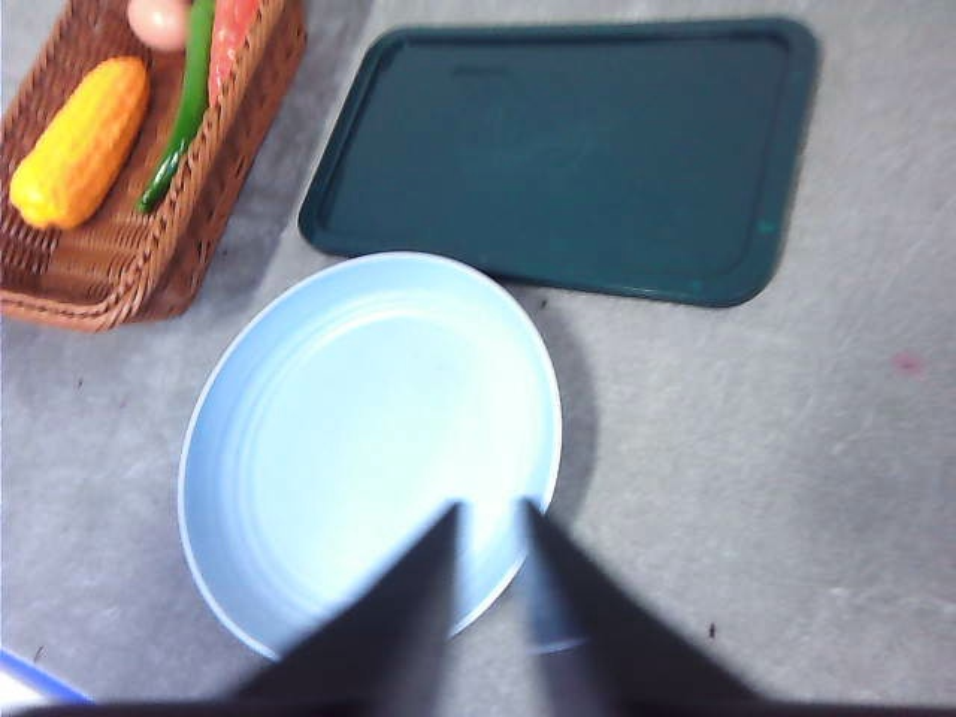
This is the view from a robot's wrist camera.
(1) find the forward offset of the flat black tray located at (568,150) from the fingertips along the approach axis
No need to be exact.
Solution: 28 cm
(2) From the jaws, how far left or right is the flat black tray? No need to be exact.
Solution: right 4 cm
